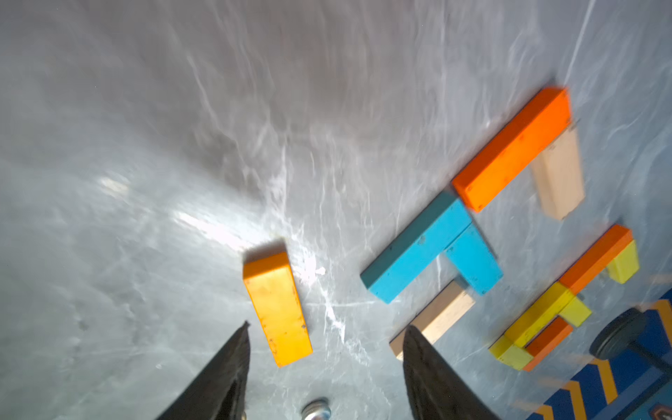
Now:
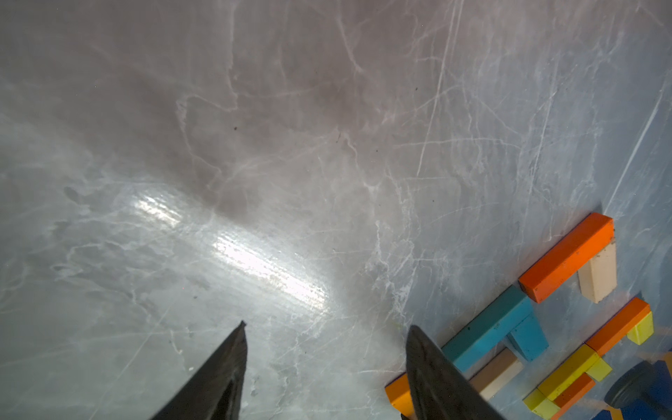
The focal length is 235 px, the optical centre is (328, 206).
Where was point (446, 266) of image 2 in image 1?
[335, 151]
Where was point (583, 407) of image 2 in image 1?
[565, 360]
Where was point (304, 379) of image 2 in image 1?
[159, 307]
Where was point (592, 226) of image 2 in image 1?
[540, 102]
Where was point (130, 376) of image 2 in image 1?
out of view
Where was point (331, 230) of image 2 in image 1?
[106, 61]
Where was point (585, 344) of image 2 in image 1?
[557, 282]
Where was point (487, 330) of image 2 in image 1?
[409, 246]
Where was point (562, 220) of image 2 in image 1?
[502, 95]
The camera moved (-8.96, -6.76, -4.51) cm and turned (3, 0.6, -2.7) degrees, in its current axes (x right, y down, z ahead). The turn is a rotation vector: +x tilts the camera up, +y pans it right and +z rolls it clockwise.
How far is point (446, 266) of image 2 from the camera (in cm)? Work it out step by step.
Same point in image 1: (335, 151)
Lens distortion: small
With the camera's turn undone = (335, 151) rotated by (-3, -0.6, 2.7) degrees = (335, 164)
Shift in x = 335 - 446 = -111 px
Pixels from centre = 335 - 328 = 7 px
Depth = (focal length · move right - pixels from centre · move ahead) / shift = (235 · (-8.96) - 7 · (-4.51)) / (-111) = (-2105.6 - (-31.57)) / (-111) = -2074.03 / (-111) = 18.7 cm
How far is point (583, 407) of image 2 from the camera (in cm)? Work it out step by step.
Same point in image 1: (565, 360)
Lens distortion: small, but non-square pixels can throw off triangulation
Depth by eye ≈ 47.1 cm
